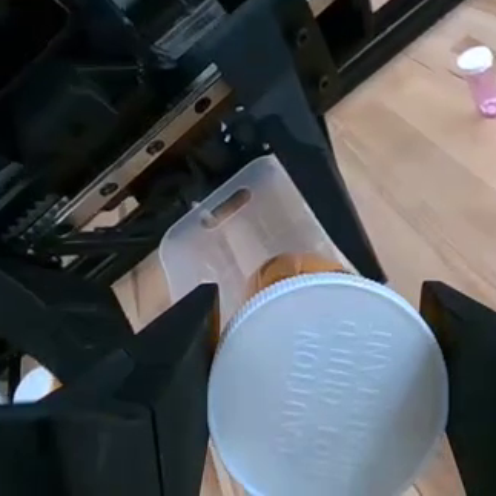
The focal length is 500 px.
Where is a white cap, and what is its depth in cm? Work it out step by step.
Location: (327, 395)
Opposite edges: (209, 384), (447, 384)
Size in the image = 447 - 209 = 238 px
Real size ≈ 4.3 cm
Depth = focal length × real size / size in the image = 500 × 4.3 / 238 = 9.0 cm
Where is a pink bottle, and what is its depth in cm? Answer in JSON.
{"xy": [475, 63], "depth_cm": 41.0}
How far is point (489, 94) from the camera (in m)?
0.434
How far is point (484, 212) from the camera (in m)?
0.396
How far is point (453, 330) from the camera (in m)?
0.088
